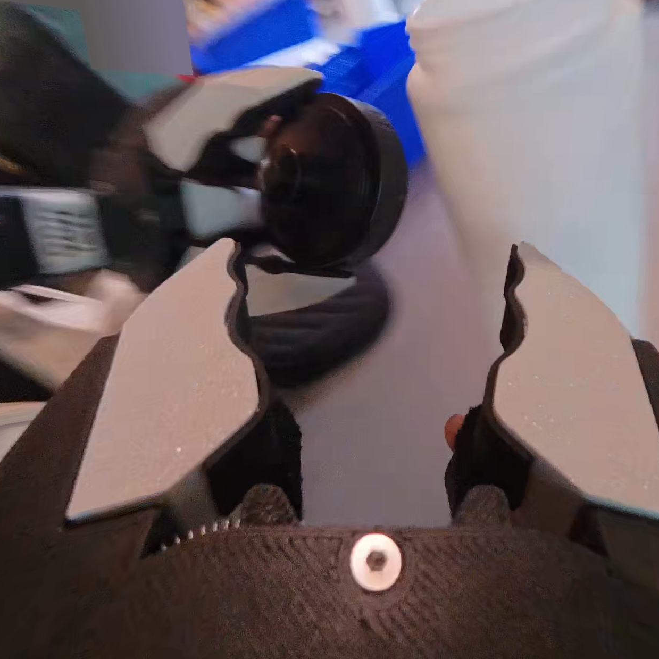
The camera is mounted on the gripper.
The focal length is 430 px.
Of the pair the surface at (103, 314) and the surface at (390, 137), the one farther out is the surface at (103, 314).
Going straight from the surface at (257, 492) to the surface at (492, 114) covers 112 mm.
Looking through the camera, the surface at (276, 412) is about 320 mm away.
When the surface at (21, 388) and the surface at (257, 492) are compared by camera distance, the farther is the surface at (21, 388).
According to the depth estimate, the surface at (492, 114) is 112 mm from the camera.
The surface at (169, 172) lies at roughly 207 mm from the camera.
